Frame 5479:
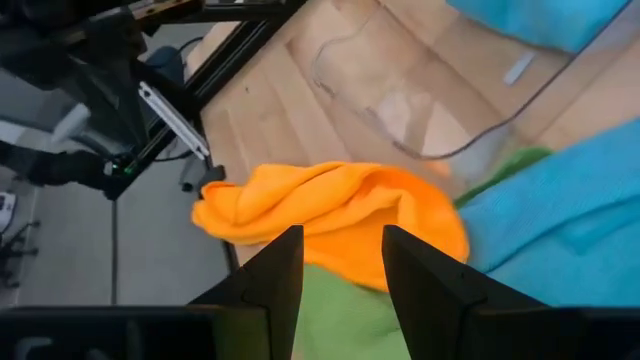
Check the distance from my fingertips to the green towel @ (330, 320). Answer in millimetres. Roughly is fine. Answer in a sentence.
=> The green towel @ (330, 320) sits 173 mm from the gripper's fingertips.
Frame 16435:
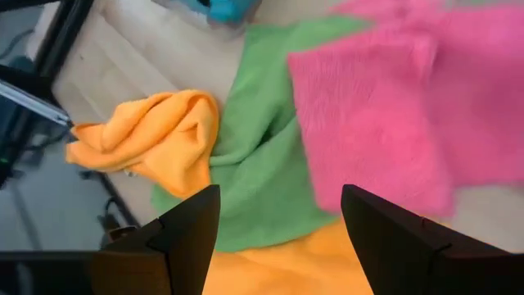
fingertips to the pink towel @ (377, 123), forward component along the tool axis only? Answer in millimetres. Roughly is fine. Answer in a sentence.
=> The axial distance from the jaws to the pink towel @ (377, 123) is 122 mm.
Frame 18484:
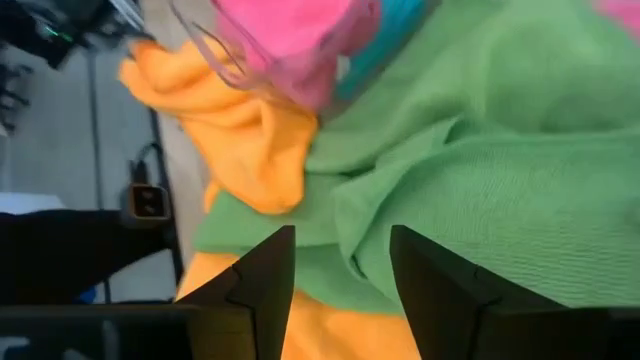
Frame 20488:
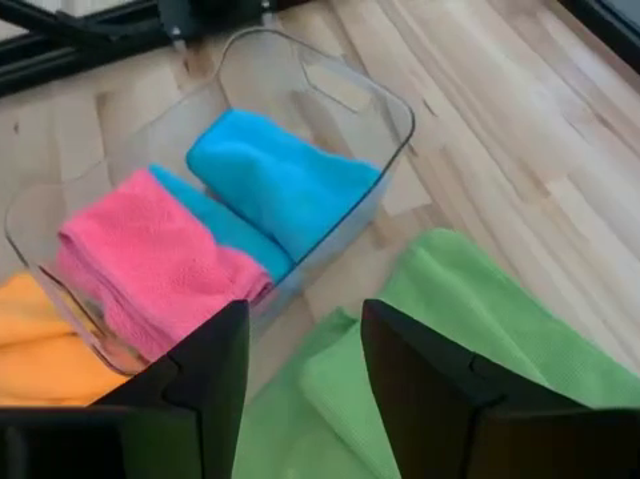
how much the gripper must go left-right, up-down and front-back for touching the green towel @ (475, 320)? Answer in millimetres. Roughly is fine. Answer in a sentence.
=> The arm brings its fingertips to the green towel @ (475, 320) by translating the gripper 139 mm right, 109 mm down and 180 mm forward.
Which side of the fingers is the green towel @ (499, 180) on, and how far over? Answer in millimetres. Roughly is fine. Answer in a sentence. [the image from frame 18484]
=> I need to move sideways to line up with the green towel @ (499, 180), and the move is 99 mm right.
